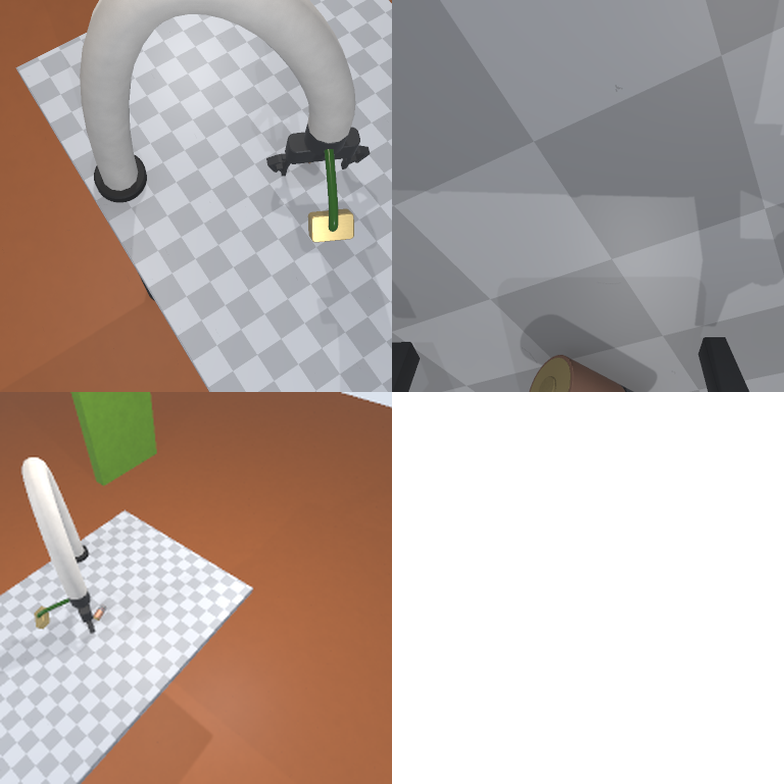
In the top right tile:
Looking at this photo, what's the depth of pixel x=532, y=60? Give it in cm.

8.0 centimetres

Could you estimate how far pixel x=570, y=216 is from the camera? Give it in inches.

4.2 inches

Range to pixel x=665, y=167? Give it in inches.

3.8 inches

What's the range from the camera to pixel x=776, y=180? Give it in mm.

98 millimetres

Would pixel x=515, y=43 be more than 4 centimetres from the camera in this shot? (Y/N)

Y

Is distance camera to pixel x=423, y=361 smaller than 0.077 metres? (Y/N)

N

